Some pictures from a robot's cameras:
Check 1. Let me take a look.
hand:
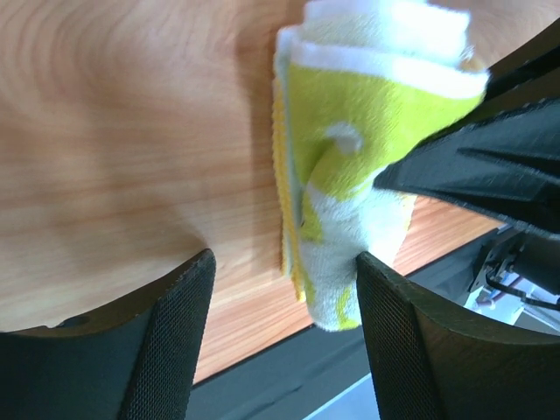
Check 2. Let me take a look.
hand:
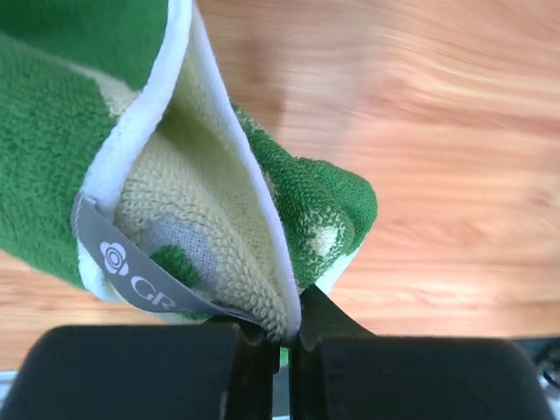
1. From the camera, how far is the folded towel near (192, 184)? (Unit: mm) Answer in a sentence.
The z-distance from the camera to the folded towel near (192, 184) is 91 millimetres.
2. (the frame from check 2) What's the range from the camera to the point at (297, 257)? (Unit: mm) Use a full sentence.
The distance between the camera and the point at (297, 257) comes out to 103 millimetres.
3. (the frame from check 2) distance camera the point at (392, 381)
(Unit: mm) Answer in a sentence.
The estimated depth of the point at (392, 381) from the camera is 30 millimetres.
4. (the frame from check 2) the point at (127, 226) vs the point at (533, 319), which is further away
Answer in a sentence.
Of the point at (127, 226) and the point at (533, 319), the camera is farther from the point at (533, 319).
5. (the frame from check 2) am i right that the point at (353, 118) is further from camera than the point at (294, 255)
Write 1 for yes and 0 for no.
1
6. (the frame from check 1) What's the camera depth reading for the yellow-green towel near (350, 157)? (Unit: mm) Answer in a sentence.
The distance between the lens and the yellow-green towel near (350, 157) is 116 millimetres.
